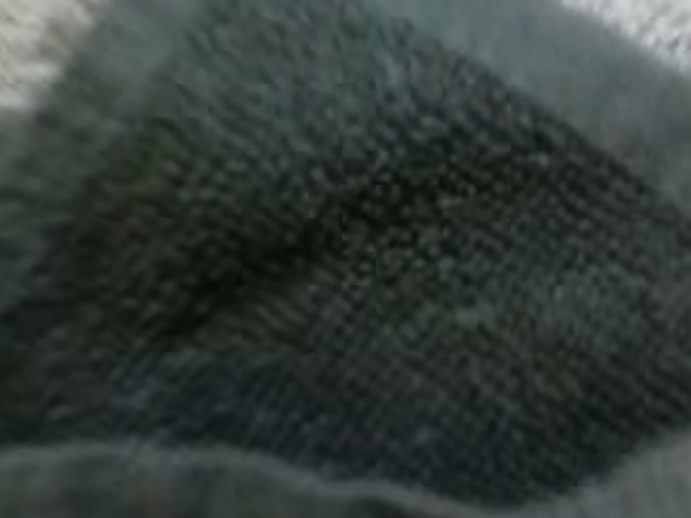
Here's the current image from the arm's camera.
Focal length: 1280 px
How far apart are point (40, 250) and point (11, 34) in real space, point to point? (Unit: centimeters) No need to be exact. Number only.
2

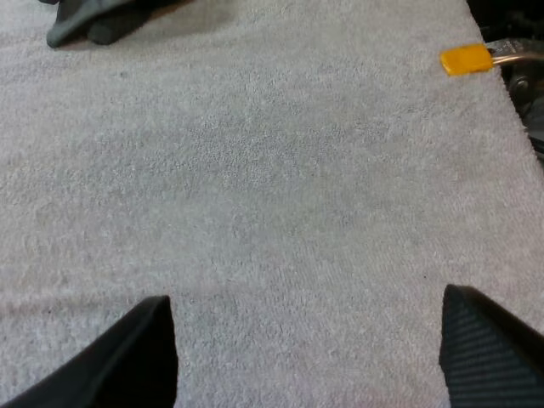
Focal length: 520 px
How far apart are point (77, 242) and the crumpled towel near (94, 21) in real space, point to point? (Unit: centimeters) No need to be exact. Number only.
22

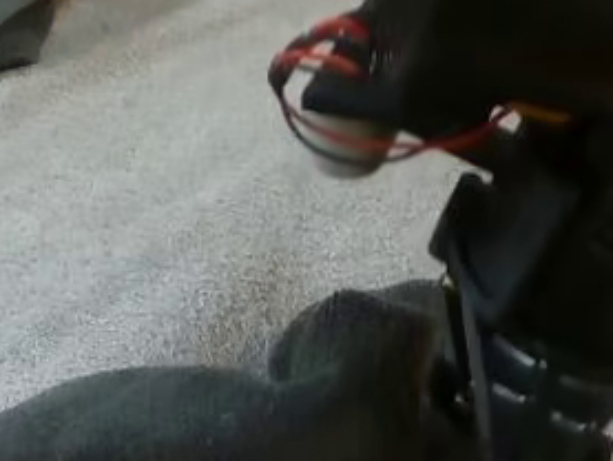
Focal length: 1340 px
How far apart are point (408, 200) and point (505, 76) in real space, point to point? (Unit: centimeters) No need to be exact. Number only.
26

